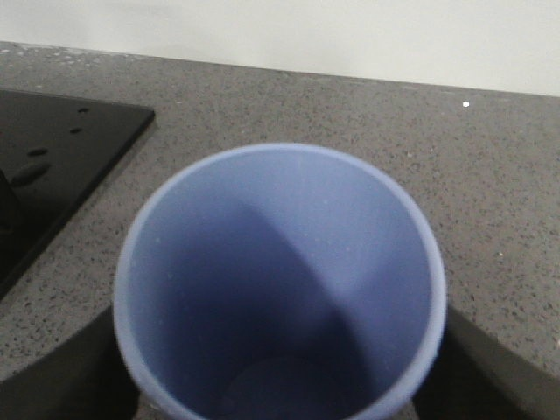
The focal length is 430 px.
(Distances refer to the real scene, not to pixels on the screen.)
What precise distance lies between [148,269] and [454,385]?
0.220 ft

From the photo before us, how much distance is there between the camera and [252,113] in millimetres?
359

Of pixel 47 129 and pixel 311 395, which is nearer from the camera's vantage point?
pixel 311 395

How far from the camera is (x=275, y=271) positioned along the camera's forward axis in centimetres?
13.2

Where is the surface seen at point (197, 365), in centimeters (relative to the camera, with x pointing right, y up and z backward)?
(-2.3, -4.8, -12.5)

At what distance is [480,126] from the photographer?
348 mm

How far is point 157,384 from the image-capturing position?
0.071 meters

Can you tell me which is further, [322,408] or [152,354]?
[322,408]

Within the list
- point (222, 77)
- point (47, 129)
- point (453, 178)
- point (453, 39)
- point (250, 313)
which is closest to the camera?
point (250, 313)

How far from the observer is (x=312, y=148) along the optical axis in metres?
0.108

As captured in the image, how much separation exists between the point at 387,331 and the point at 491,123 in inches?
11.74

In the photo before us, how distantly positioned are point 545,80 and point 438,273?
1.224 feet

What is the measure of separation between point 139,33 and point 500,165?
1.131 ft

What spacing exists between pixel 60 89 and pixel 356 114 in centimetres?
26.2

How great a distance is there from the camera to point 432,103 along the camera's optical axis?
37.2cm

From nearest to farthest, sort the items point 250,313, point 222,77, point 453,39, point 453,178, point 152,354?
point 152,354 → point 250,313 → point 453,178 → point 453,39 → point 222,77

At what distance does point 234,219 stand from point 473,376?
0.066 m

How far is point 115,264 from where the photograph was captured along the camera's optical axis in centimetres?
24.0

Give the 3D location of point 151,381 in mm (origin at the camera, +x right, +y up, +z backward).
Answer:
(-21, -30, -71)

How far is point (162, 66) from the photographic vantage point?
0.421 m

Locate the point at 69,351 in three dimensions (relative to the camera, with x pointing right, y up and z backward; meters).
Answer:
(-0.038, -0.028, -0.081)

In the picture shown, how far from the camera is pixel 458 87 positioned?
1.289 feet

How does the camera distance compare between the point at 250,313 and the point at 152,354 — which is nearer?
the point at 152,354
